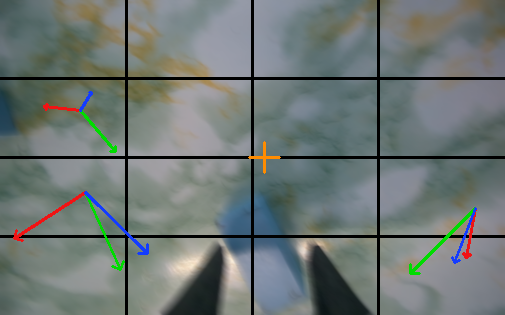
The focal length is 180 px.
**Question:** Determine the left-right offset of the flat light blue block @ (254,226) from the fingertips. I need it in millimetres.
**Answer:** 5 millimeters to the left

